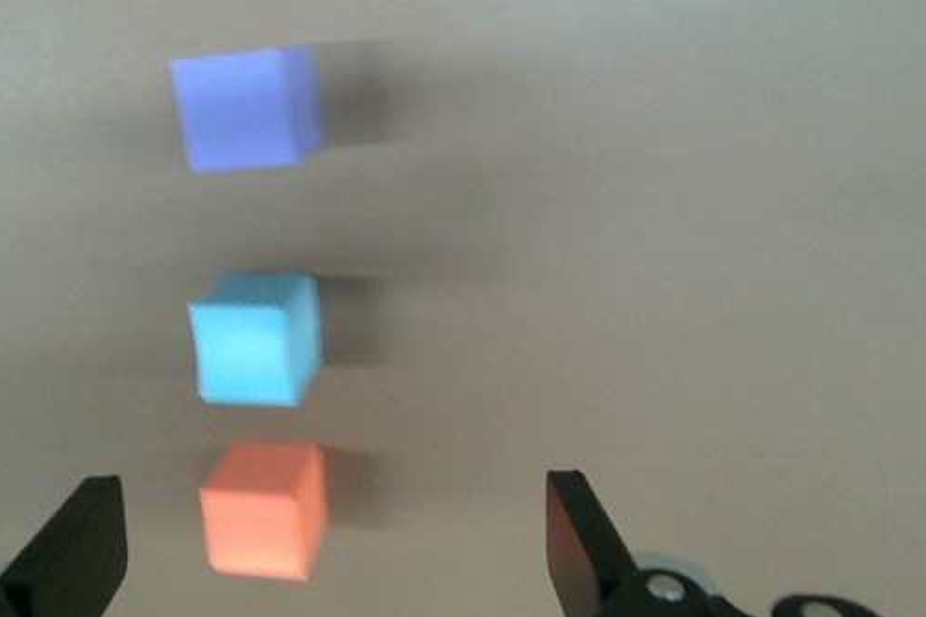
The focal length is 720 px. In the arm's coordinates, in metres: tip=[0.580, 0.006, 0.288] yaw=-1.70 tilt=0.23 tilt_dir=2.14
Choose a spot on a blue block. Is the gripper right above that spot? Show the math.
Blue block: pixel (257, 324)
Going straight down, the gripper lands at: (444, 200)
Gap right in the image: about -0.102 m
Gap up in the image: about -0.063 m
Image right, in the arm's axes = (cos(yaw), sin(yaw)) = (cos(-1.70), sin(-1.70)) = (-0.129, -0.992)
Image up, in the arm's axes = (-sin(yaw), cos(yaw)) = (0.992, -0.129)
Move = gap right * image right + gap up * image up = -0.102 * (-0.129, -0.992) + (-0.063) * (0.992, -0.129) = (-0.049, 0.109) m
New position = tip + move = (0.580, 0.006) + (-0.049, 0.109) = (0.531, 0.115) m
Length of the move = sqrt((-0.049)^2 + 0.109^2) = 0.120 m
Lined up (within 0.02 m)? 0.120 >= 0.02, so no
